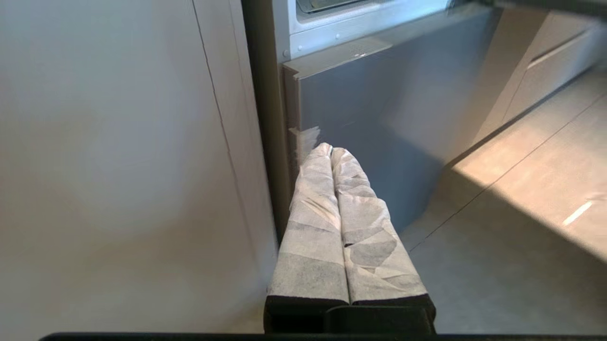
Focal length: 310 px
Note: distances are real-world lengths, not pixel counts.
**how far apart pixel (484, 235) and pixel (255, 320)
Reply in plain English.**
Around 0.889 m.

**What depth does the camera see pixel (255, 320) at? Reply in plain English.**
About 0.992 m from the camera.

**How far does pixel (58, 163) lie from the point of view of this shot? Reply in plain English.**
It's 0.403 m away.

**Determine whether pixel (484, 235) is located at a distance greater than 2 m from the camera. Reply YES or NO.**
NO.

**Estimate the distance from the camera to pixel (470, 63). Reply in plain English.**
That's 0.758 m.

**What's the distance to pixel (510, 61) from the camera position? Reply in plain English.**
The camera is 1.108 m from pixel (510, 61).

**How far does pixel (513, 130) lie from the point of view of this shot? Reply in plain English.**
Around 1.583 m.

